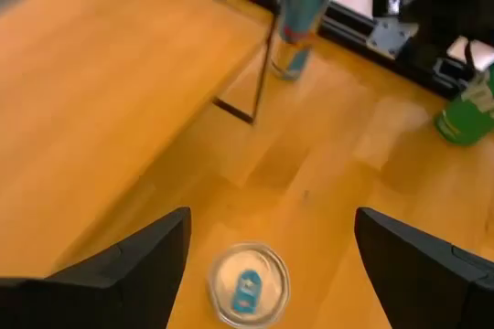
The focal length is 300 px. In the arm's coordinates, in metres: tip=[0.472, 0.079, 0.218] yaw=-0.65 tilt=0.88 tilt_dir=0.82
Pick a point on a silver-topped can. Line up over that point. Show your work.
Silver-topped can: pixel (248, 283)
Spot straight below the gripper: (243, 268)
Gap right in the picture ≈ 0.004 m
Gap up in the picture ≈ -0.010 m
Picture right, in the arm's axes = (cos(yaw), sin(yaw)) = (cos(-0.65), sin(-0.65)) = (0.796, -0.605)
Picture up, in the arm's axes = (-sin(yaw), cos(yaw)) = (0.605, 0.796)
Move = gap right × picture right + gap up × picture up = 0.004 × (0.796, -0.605) + (-0.010) × (0.605, 0.796) = (-0.003, -0.010) m
Target = tip + move = (0.472, 0.079) + (-0.003, -0.010) = (0.469, 0.069) m
Distance to move = √((-0.003)² + (-0.010)²) = 0.010 m
Lined up to begin with (within 0.02 m)? 0.010 < 0.02, so yes
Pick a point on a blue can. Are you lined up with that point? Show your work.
Blue can: pixel (296, 41)
Spot straight below the gripper: (243, 268)
Gap right in the picture ≈ 0.072 m
Gap up in the picture ≈ 0.290 m
Picture right, in the arm's axes = (cos(yaw), sin(yaw)) = (cos(-0.65), sin(-0.65)) = (0.796, -0.605)
Picture up, in the arm's axes = (-sin(yaw), cos(yaw)) = (0.605, 0.796)
Move = gap right × picture right + gap up × picture up = 0.072 × (0.796, -0.605) + 0.290 × (0.605, 0.796) = (0.233, 0.187) m
Target = tip + move = (0.472, 0.079) + (0.233, 0.187) = (0.705, 0.266) m
Distance to move = √(0.233² + 0.187²) = 0.299 m
Lined up (within 0.02 m)? 0.299 ≥ 0.02, so no
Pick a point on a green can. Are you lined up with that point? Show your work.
Green can: pixel (479, 100)
Spot straight below the gripper: (243, 268)
Gap right in the picture ≈ 0.293 m
Gap up in the picture ≈ 0.210 m
Picture right, in the arm's axes = (cos(yaw), sin(yaw)) = (cos(-0.65), sin(-0.65)) = (0.796, -0.605)
Picture up, in the arm's axes = (-sin(yaw), cos(yaw)) = (0.605, 0.796)
Move = gap right × picture right + gap up × picture up = 0.293 × (0.796, -0.605) + 0.210 × (0.605, 0.796) = (0.360, -0.010) m
Target = tip + move = (0.472, 0.079) + (0.360, -0.010) = (0.832, 0.069) m
Distance to move = √(0.360² + (-0.010)²) = 0.360 m
Lined up (within 0.02 m)? 0.360 ≥ 0.02, so no
